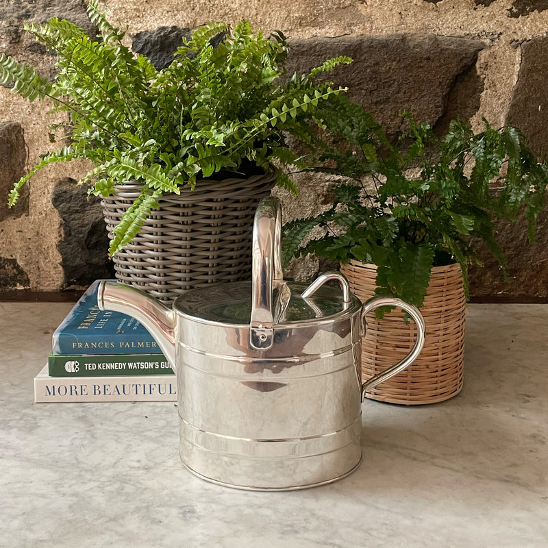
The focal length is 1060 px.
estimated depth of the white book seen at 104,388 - 46.3 inches
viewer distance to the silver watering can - 38.4 inches
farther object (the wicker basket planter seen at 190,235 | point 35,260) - Point 35,260
